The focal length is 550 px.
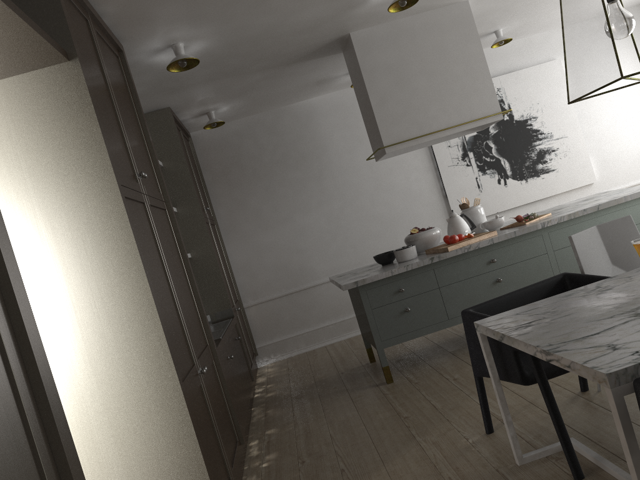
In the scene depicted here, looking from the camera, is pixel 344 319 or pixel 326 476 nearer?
pixel 326 476

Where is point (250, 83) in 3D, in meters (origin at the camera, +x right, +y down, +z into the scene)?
(-0.55, -1.24, 4.39)

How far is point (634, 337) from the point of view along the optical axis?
1.48 m

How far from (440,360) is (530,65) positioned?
11.4ft

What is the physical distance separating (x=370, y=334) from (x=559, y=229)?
146 cm

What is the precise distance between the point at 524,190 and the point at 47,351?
15.9ft

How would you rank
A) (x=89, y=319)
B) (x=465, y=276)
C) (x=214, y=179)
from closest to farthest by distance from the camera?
(x=89, y=319), (x=465, y=276), (x=214, y=179)

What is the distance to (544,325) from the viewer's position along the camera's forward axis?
6.03 ft

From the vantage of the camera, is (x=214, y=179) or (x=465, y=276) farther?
(x=214, y=179)

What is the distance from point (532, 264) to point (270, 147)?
2792 mm

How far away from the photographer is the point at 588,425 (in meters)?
2.29

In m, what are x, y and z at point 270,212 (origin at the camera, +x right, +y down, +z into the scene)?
(-0.48, -0.27, 5.45)

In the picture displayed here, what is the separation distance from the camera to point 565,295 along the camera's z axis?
2.14 meters

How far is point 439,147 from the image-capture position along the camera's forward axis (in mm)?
5545

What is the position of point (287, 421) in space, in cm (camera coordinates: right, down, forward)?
(-20, 115, 351)

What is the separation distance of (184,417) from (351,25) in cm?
285

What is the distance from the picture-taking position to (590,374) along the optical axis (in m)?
1.37

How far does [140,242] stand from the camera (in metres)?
2.17

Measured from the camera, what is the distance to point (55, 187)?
196 centimetres

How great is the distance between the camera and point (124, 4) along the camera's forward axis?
258 centimetres

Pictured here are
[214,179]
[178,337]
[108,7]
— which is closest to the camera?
[178,337]

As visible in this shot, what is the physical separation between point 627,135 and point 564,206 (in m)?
2.13

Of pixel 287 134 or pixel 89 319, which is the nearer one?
pixel 89 319
